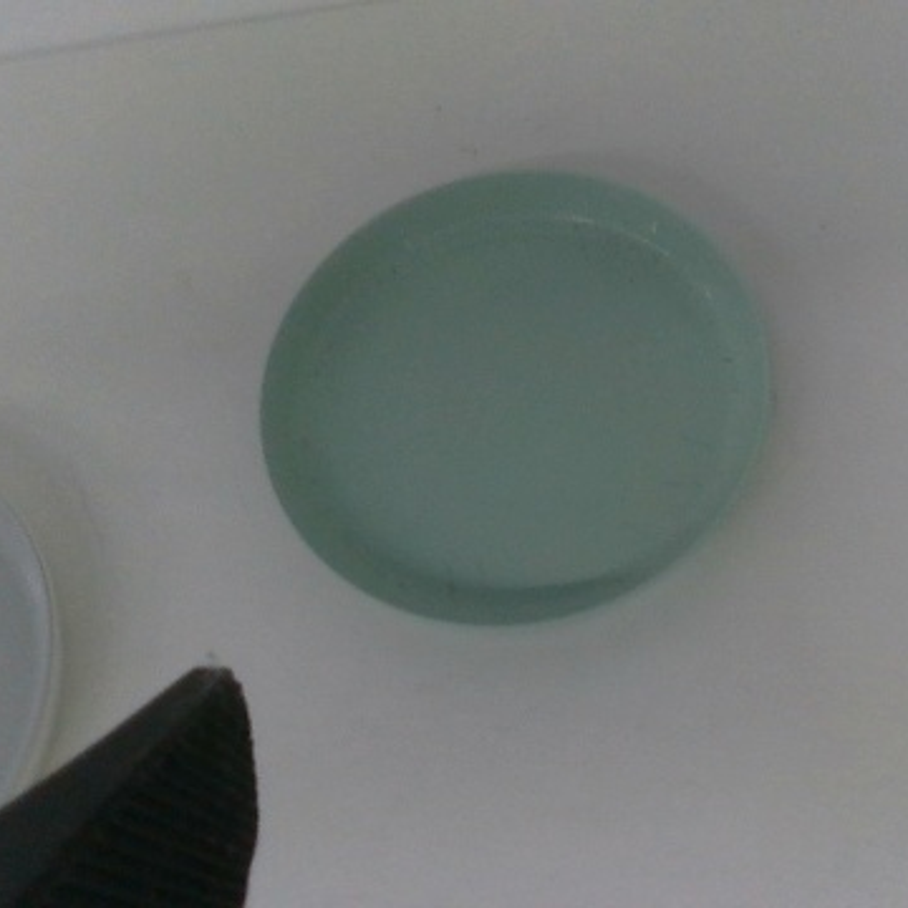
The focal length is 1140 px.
* **the mint green bowl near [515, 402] left/right from fingers:** 1.3cm left
* **remaining stroke from the fingertips to the mint green bowl:** 30.7cm
